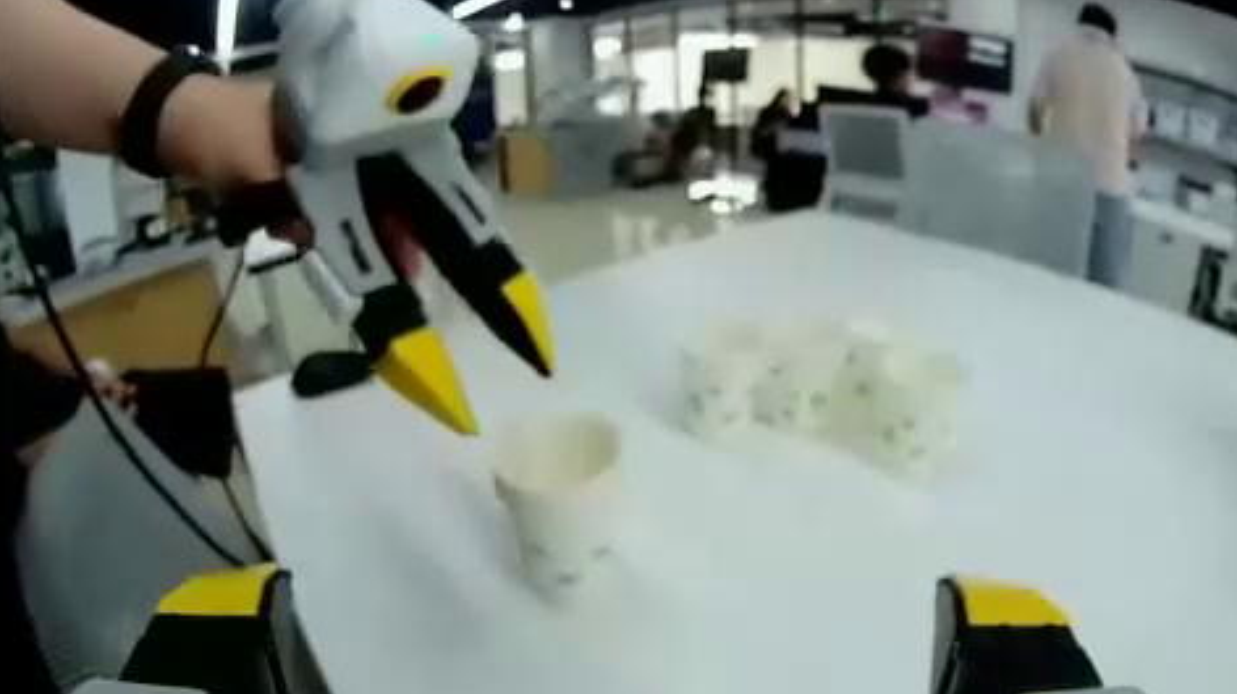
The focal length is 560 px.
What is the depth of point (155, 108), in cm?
18.2
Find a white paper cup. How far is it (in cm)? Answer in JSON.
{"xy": [559, 464], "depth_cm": 30.4}
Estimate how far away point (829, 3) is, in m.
4.709
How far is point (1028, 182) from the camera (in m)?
0.843
